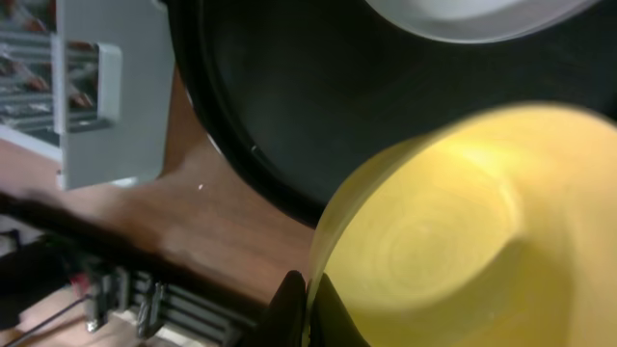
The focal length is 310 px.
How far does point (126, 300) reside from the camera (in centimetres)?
35.3

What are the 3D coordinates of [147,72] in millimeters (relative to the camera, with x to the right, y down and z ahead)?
(-132, -84, 261)

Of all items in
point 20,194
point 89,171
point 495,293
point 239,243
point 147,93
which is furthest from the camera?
point 20,194

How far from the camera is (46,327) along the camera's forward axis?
0.45 m

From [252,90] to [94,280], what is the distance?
278mm

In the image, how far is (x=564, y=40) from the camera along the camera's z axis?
0.676 feet

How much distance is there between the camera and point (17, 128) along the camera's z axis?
291mm

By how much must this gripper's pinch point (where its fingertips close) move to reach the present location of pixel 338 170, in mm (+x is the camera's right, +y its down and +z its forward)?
(29, -37, 177)

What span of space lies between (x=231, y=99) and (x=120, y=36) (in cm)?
9.3

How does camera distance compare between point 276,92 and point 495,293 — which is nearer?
point 495,293

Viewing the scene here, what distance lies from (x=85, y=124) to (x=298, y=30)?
0.18 meters

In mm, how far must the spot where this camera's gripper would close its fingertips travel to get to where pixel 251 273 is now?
256

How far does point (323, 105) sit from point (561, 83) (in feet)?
0.55

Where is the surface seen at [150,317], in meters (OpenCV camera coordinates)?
(-0.175, 0.164, 0.351)

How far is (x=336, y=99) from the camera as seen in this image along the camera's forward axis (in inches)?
10.07

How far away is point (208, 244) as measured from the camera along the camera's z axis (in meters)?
0.34

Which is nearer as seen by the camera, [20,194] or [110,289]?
[110,289]

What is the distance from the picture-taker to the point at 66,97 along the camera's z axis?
206 millimetres

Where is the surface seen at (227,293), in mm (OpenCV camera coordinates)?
(-88, 136, 351)

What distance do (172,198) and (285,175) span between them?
0.14m

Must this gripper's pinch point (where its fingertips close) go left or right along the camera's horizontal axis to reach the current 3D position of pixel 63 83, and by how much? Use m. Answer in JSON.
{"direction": "left", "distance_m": 0.157}

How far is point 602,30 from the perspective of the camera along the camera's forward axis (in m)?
0.20

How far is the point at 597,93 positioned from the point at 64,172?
1.230 ft

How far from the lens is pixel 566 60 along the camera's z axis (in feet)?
0.69

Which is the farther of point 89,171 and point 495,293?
point 89,171

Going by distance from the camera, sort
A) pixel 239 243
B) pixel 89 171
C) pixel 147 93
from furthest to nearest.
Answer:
pixel 239 243 > pixel 147 93 > pixel 89 171

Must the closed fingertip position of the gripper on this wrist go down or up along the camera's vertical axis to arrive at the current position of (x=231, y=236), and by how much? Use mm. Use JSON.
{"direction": "down", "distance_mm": 32}
